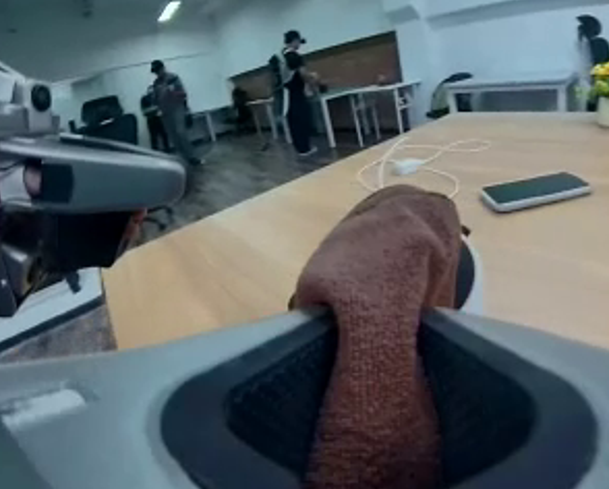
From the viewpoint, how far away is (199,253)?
1.616ft

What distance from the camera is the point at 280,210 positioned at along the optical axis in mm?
576

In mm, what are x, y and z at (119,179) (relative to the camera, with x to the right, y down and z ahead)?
(-95, -28, 154)

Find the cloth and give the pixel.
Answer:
(384,241)

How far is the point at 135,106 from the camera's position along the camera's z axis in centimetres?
578.4

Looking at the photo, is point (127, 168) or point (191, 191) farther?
point (191, 191)

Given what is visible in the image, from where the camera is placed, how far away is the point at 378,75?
11.668 ft

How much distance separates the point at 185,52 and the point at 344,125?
4.127 metres

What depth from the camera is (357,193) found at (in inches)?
21.68

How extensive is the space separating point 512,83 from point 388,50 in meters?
2.099

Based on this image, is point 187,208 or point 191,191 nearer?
point 187,208

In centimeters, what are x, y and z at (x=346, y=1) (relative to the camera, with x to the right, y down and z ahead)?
(41.1, -313.4, 327.0)

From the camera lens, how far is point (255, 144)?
17.869ft

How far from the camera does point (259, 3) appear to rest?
4617mm

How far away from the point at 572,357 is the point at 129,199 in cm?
19.4

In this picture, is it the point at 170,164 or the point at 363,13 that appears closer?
the point at 170,164

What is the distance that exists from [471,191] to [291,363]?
0.454m

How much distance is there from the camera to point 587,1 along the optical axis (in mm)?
1363
